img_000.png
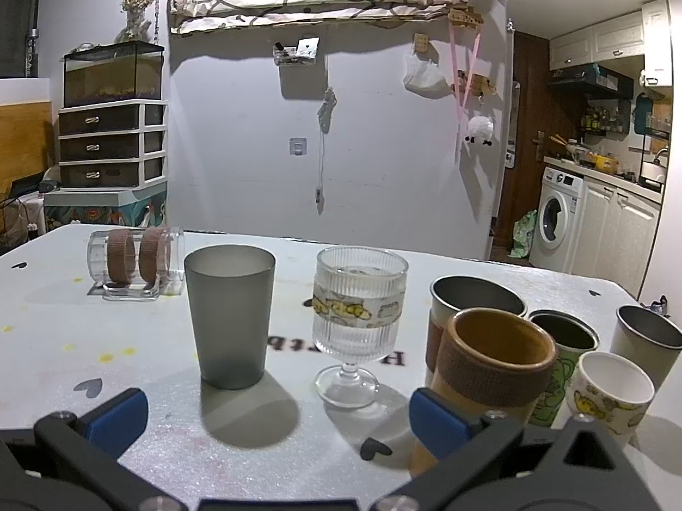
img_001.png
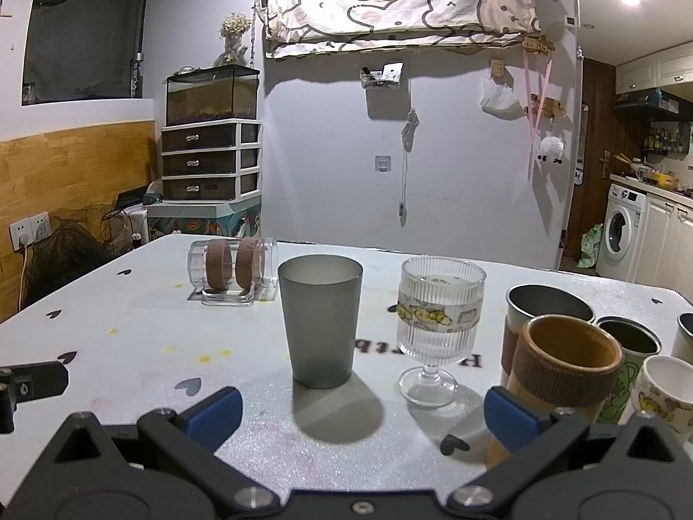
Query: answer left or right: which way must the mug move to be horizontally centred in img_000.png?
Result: left
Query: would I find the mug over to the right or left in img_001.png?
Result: right
